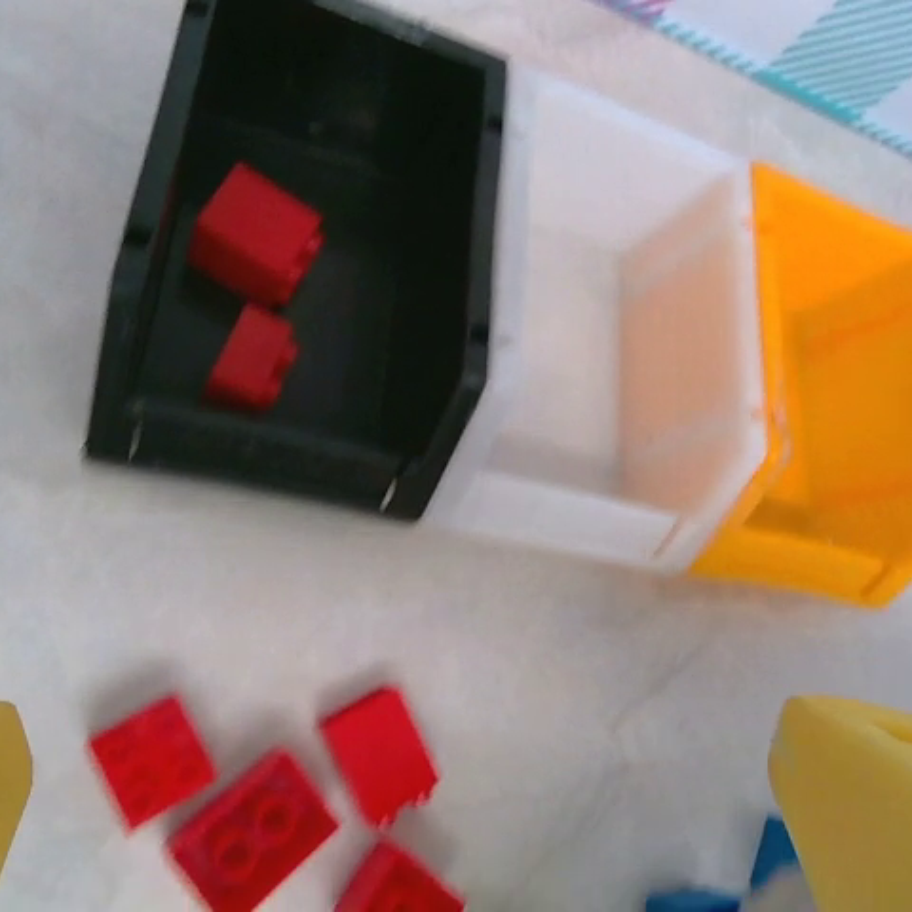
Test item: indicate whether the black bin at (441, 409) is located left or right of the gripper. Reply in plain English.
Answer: The black bin is positioned to the gripper's right.
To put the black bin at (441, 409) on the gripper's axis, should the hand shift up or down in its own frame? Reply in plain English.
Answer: In gripper coordinates, pointing straight at the black bin at (441, 409) requires the gripper to move down.
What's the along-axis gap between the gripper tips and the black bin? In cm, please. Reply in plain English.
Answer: The approach-axis offset between the TCP and the black bin is 16.7 centimetres.
